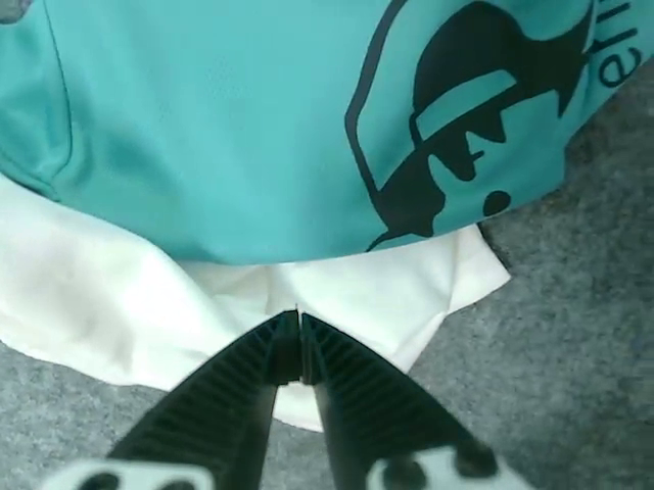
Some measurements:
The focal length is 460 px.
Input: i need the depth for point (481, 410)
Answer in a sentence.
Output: It's 8.1 in away.
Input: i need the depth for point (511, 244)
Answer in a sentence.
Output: It's 7.2 in away.
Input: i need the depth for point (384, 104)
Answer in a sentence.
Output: It's 5.3 in away.
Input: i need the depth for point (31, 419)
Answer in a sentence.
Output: It's 8.6 in away.
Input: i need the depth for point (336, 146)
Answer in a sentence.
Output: It's 5.5 in away.
